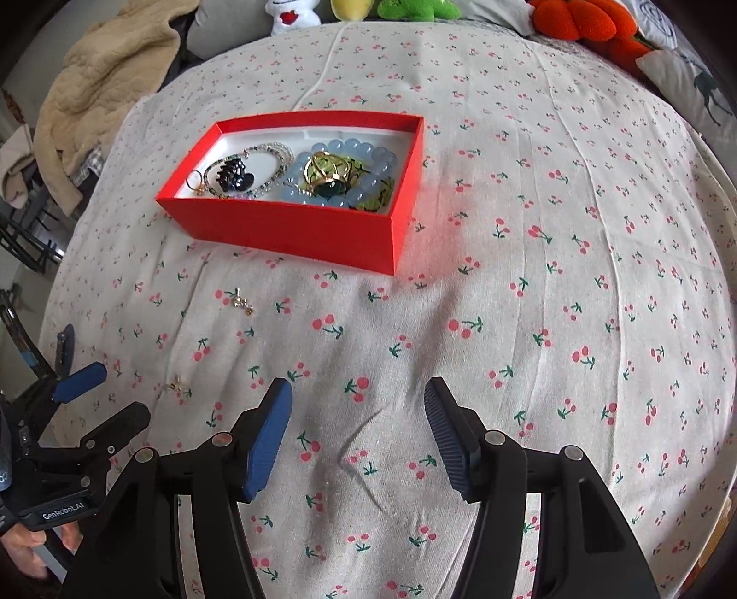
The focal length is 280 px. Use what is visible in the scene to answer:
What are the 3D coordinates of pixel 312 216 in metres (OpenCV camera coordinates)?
(-0.024, -0.048, 0.138)

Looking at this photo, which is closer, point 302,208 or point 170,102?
point 302,208

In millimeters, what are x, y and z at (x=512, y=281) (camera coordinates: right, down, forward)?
(90, -18, 150)

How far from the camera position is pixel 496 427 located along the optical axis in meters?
0.125

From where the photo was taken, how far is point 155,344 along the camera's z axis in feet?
0.583

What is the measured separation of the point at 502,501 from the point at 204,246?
0.797 feet

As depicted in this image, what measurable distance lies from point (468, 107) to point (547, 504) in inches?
12.12

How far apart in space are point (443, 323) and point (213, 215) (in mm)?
161

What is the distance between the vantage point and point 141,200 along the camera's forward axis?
9.97 inches

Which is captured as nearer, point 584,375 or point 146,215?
point 584,375

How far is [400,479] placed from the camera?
0.395ft

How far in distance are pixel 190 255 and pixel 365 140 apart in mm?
164

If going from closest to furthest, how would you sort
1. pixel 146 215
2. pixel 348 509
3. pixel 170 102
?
pixel 348 509 < pixel 146 215 < pixel 170 102

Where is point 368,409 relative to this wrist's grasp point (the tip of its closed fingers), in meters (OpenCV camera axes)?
(0.003, 0.015, 0.012)

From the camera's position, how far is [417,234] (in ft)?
0.591

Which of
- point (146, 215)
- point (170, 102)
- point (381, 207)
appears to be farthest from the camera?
point (170, 102)

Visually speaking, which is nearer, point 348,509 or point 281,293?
point 348,509

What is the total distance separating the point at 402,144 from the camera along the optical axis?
15.9 cm

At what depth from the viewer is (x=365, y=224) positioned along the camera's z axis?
0.431 feet

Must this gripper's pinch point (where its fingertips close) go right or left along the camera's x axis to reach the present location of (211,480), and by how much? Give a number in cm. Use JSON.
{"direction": "left", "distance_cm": 4.0}

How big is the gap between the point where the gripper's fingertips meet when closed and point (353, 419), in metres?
0.023

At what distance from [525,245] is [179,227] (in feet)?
0.927

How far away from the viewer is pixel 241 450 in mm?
71

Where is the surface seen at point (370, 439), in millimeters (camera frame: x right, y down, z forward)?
(5, 65, 133)

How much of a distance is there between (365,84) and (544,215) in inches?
9.62

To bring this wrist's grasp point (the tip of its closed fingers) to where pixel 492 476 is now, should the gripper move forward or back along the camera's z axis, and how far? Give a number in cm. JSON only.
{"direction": "back", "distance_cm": 6.9}

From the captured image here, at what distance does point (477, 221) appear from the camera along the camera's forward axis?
0.171 meters
